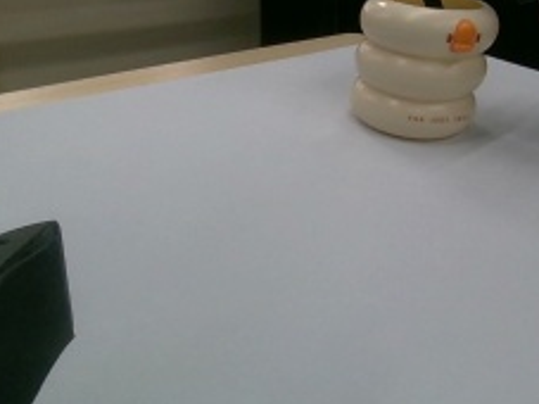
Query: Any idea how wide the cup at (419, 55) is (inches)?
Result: 3.8 in.
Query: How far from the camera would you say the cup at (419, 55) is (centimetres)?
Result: 36.9 cm.
